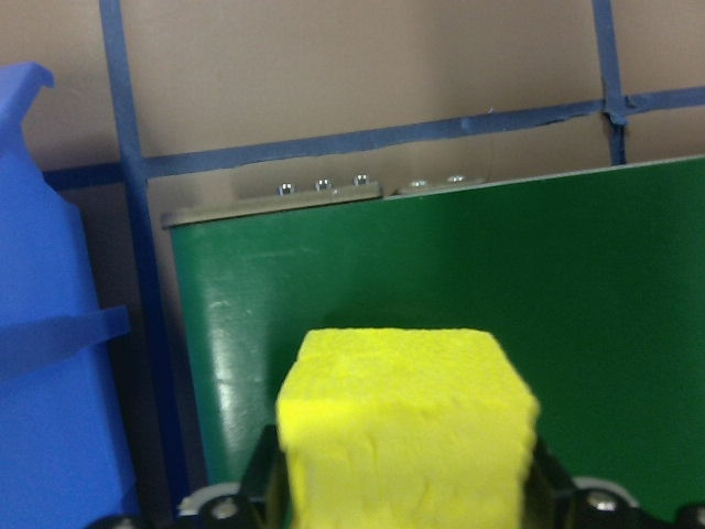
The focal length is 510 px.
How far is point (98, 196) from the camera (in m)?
0.280
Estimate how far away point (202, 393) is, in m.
0.207
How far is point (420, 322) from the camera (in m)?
0.209
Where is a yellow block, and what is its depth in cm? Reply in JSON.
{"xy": [408, 424], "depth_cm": 12.7}
